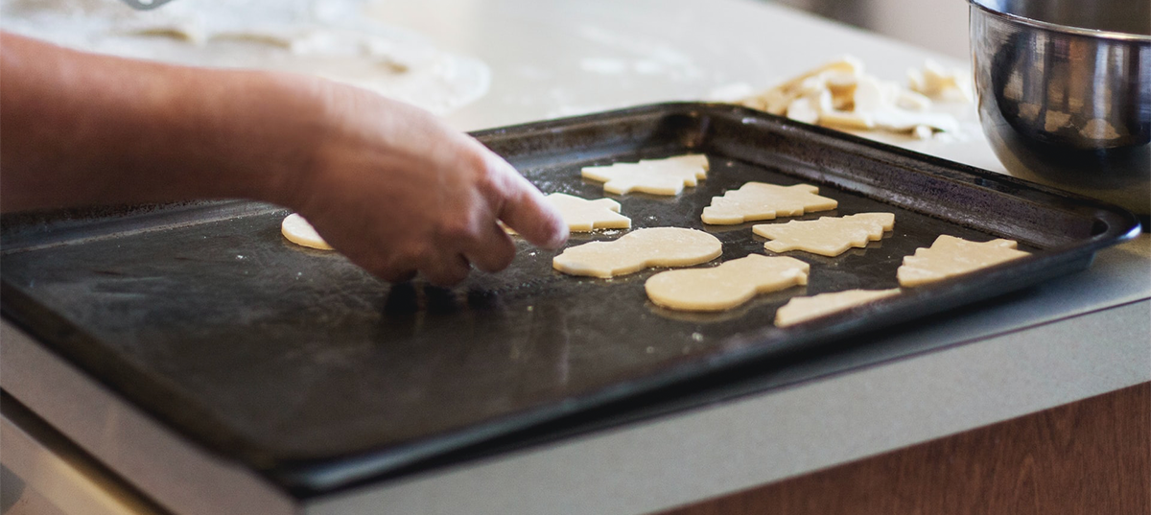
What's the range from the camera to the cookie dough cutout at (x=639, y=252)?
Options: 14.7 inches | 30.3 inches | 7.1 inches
30.3 inches
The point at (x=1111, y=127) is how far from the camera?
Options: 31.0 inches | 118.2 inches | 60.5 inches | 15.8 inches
31.0 inches
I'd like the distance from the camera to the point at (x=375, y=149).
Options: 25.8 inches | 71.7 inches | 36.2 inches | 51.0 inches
25.8 inches
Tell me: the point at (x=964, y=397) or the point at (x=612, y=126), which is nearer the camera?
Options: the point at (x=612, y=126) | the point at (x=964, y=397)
the point at (x=964, y=397)
